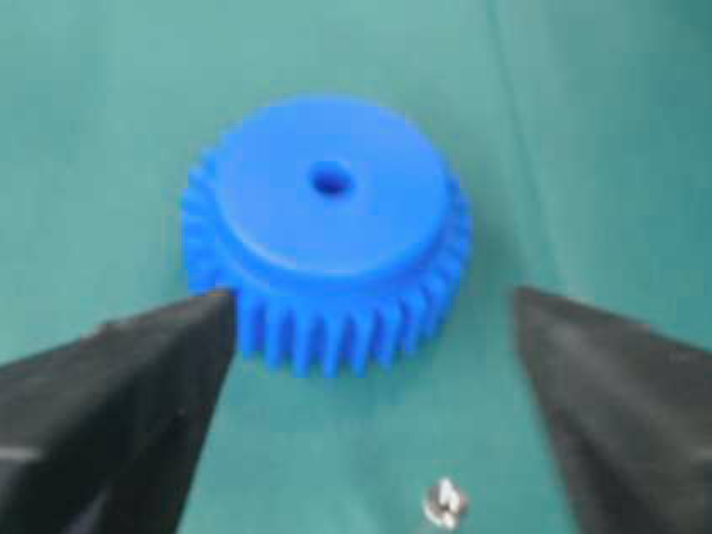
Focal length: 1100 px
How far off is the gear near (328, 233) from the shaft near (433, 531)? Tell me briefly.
About 9 centimeters.
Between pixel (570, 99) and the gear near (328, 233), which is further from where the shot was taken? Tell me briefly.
It would be pixel (570, 99).
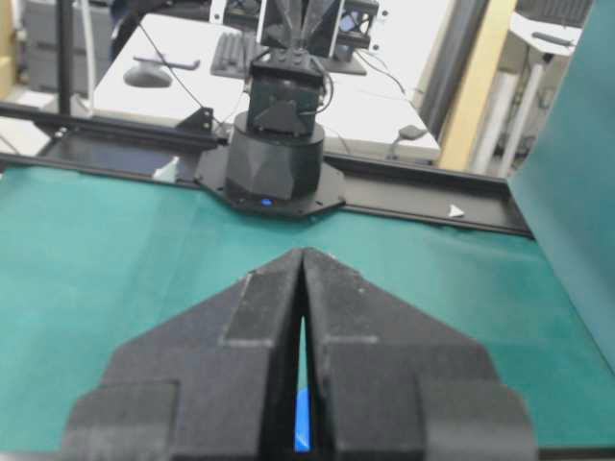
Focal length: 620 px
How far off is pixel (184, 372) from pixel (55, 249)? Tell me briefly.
About 53 centimeters.
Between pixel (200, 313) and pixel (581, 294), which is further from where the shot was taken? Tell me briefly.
It would be pixel (581, 294).
